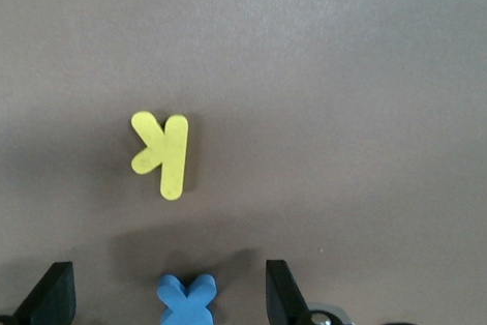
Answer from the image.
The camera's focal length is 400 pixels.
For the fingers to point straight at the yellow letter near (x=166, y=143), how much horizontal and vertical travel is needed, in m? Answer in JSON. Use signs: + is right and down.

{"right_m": 0.000, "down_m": -0.055}

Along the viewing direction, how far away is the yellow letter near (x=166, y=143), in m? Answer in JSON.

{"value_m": 0.154}

